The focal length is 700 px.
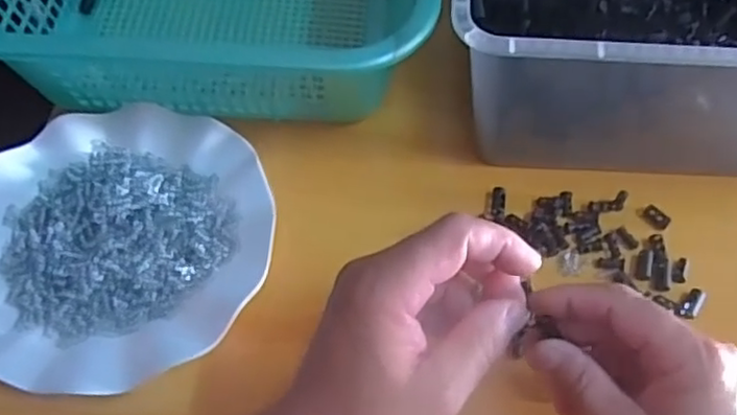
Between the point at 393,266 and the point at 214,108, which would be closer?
the point at 393,266

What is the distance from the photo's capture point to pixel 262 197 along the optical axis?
0.436 m

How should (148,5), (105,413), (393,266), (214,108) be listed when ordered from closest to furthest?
(393,266)
(105,413)
(214,108)
(148,5)

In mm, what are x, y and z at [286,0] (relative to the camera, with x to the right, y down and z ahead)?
(-62, -158, 540)

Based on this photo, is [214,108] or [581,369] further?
[214,108]

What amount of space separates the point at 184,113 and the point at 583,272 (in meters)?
0.281

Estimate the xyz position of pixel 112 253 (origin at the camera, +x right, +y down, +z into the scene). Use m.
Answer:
(-0.147, 0.026, 0.419)

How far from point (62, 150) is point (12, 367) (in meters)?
0.142

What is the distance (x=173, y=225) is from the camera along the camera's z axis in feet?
1.407

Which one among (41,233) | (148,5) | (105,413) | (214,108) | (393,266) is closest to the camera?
(393,266)

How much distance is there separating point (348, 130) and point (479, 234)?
0.234 meters

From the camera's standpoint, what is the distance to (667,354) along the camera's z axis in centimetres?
29.1

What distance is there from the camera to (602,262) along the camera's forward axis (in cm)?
42.8

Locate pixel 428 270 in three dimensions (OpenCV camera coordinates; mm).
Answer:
(25, 26, 291)

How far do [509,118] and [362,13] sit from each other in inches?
5.94

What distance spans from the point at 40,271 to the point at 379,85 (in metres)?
0.236

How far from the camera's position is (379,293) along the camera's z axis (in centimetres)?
28.9

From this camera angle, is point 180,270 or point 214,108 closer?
point 180,270

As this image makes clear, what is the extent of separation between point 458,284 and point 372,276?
63 mm

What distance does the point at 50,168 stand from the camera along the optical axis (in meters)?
0.462

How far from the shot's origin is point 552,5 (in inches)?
17.22

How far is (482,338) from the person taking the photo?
30.0cm

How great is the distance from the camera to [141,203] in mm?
436
